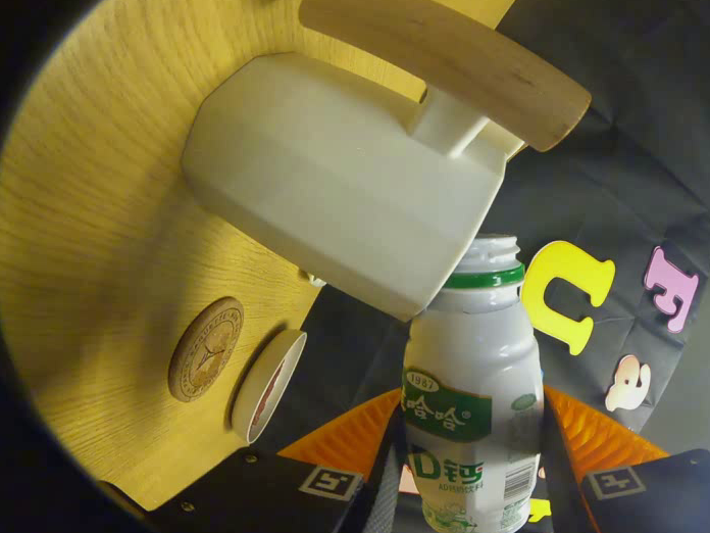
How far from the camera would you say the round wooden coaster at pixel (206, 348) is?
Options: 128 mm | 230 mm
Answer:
230 mm
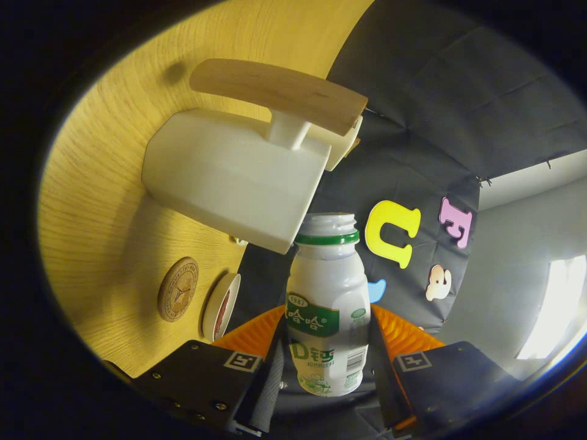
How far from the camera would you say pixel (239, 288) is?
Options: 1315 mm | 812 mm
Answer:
812 mm
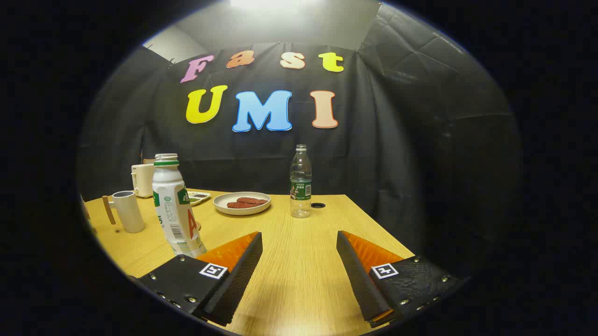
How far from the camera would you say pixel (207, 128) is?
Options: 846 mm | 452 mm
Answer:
846 mm
